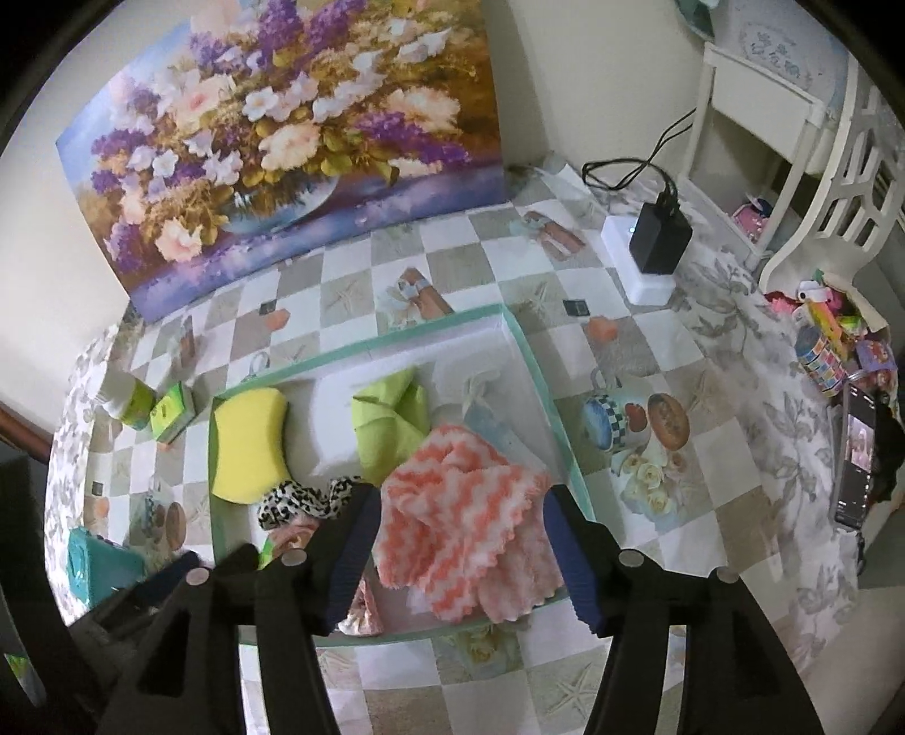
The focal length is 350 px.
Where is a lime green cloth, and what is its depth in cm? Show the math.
Location: (391, 422)
Edges: (355, 434), (429, 420)
Apparent span = √((429 - 355)² + (434 - 420)²) = 75 px
True span ≈ 5.7 cm
Distance = focal length × true span / apparent span = 350 × 5.7 / 75 = 26.6 cm
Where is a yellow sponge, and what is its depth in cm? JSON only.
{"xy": [249, 419], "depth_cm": 25.8}
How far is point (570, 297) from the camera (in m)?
0.312
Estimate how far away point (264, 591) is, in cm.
6.0
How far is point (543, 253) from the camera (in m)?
0.338
